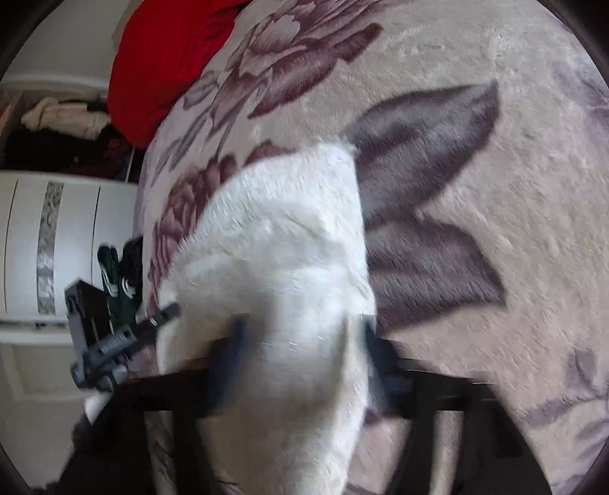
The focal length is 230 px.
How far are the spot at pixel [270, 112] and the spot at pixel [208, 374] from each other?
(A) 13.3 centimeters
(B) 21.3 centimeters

B

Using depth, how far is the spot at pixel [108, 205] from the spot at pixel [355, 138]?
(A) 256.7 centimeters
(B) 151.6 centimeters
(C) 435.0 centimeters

B

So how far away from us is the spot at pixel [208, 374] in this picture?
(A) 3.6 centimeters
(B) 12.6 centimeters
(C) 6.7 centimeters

C

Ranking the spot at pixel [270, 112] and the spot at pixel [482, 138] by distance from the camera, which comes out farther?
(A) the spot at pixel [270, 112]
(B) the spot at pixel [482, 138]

A

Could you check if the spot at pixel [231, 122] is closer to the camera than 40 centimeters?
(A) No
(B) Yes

B

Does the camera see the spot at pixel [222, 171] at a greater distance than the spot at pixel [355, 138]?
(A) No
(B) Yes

B

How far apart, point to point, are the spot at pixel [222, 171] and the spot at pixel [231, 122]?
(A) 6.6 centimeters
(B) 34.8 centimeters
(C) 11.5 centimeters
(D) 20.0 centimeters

A

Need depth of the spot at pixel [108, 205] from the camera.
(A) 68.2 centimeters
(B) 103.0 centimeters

B

